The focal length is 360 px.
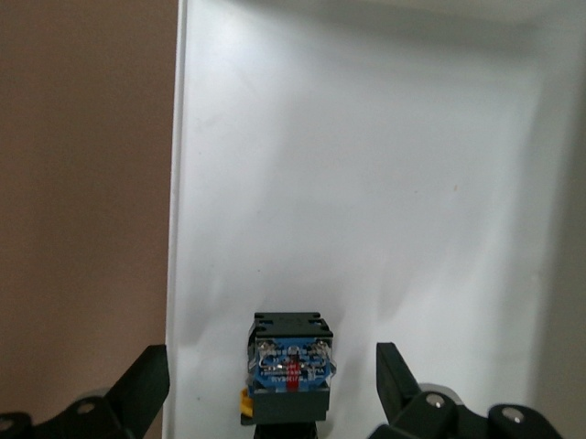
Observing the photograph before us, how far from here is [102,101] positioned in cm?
21.8

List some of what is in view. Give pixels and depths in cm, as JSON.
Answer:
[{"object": "button", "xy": [290, 366], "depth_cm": 14.5}, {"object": "drawer floor", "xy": [366, 183], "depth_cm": 17.0}]

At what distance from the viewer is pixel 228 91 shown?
0.155 m

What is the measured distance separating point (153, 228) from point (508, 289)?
0.214 m

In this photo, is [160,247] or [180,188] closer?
[180,188]

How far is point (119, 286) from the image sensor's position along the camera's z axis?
23.5 cm

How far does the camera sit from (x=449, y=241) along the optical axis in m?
0.180

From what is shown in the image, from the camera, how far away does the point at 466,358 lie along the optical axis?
19.1 centimetres

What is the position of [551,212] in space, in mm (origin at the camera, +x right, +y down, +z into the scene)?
(134, -4, 184)

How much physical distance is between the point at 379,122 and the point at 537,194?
9.3cm

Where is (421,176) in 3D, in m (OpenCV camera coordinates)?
(0.062, -0.021, 0.173)

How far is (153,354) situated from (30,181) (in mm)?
156

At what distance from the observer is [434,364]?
7.43 inches

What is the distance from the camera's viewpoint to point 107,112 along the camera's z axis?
219 mm

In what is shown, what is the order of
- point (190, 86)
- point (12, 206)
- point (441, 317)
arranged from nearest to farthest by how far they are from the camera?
1. point (190, 86)
2. point (441, 317)
3. point (12, 206)

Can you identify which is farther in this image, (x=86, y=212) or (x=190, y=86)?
(x=86, y=212)

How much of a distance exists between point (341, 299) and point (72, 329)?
184 mm

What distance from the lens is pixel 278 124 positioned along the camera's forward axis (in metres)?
0.160
